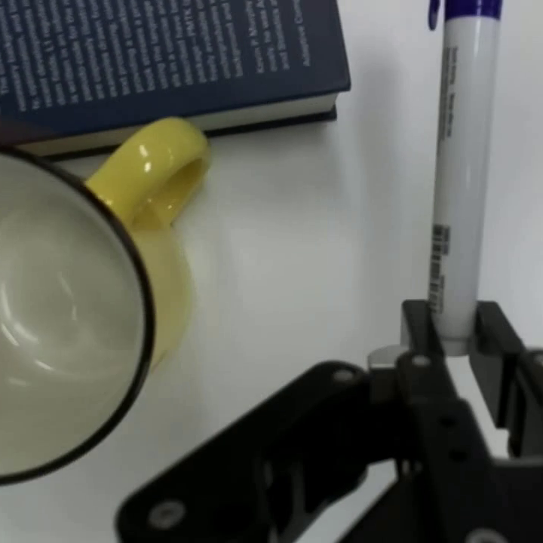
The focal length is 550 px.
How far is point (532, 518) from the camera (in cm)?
8.4
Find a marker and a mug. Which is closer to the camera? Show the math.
Marker: at (470, 47), depth ≈ 14.6 cm
Mug: at (31, 277), depth ≈ 22.6 cm
Depths: 14.6 < 22.6
Closer: marker
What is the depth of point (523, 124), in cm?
24.0
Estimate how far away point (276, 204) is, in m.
0.236
